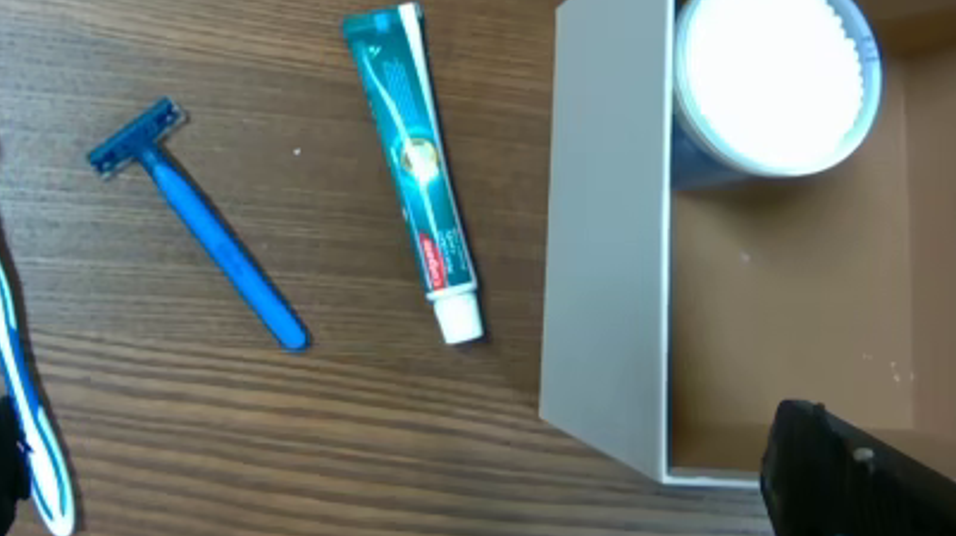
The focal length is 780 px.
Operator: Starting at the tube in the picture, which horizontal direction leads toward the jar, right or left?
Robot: right
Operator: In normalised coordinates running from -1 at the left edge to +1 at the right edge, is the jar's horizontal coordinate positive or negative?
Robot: positive
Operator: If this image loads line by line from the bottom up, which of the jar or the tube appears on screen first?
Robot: the tube
